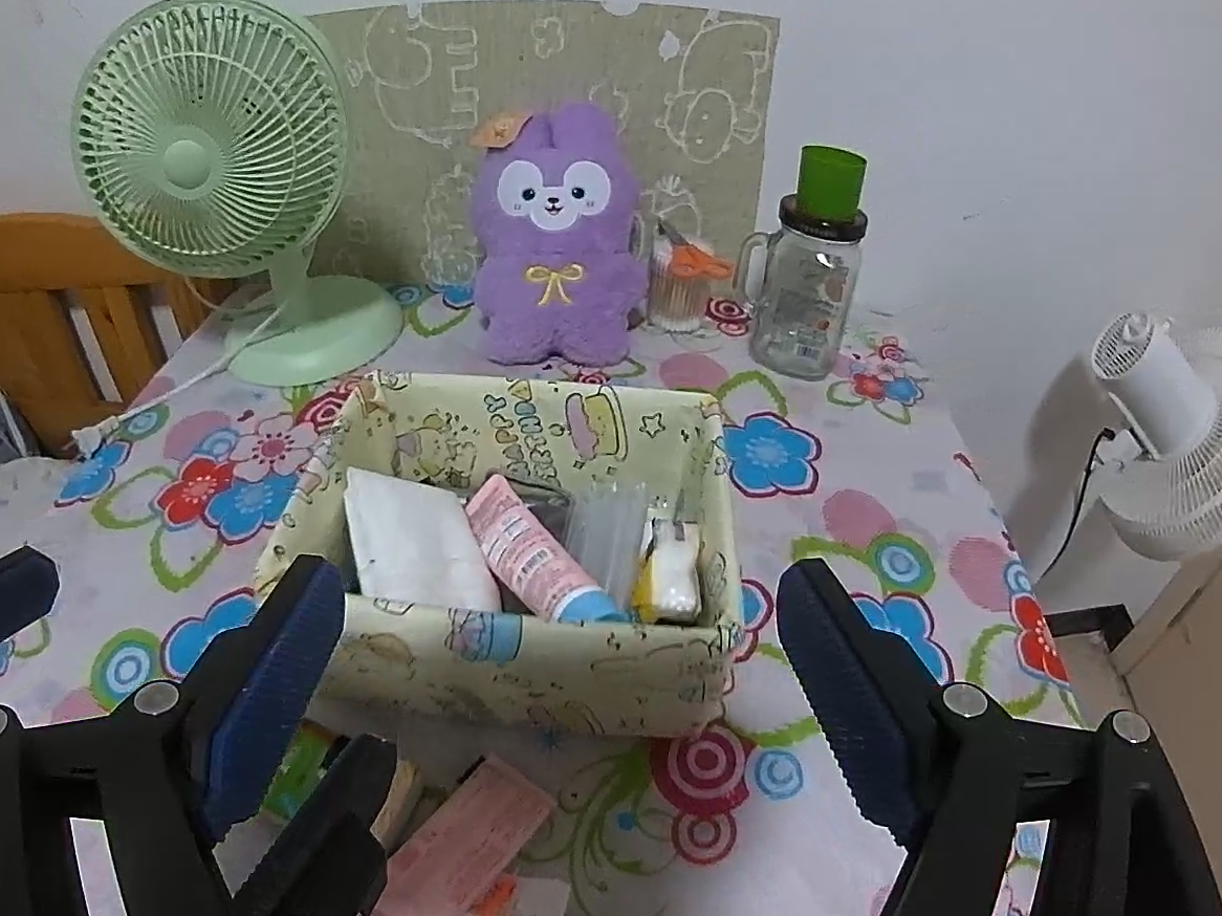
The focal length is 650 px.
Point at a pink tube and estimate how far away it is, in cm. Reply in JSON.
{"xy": [528, 552], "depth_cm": 30.2}
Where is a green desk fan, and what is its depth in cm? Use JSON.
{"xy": [219, 180], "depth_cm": 36.9}
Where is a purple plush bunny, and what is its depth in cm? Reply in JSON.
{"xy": [554, 248], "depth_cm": 50.1}
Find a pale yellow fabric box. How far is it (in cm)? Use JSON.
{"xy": [523, 678], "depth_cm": 24.4}
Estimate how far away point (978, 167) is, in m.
0.526
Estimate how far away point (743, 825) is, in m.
0.241
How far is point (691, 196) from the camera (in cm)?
58.6
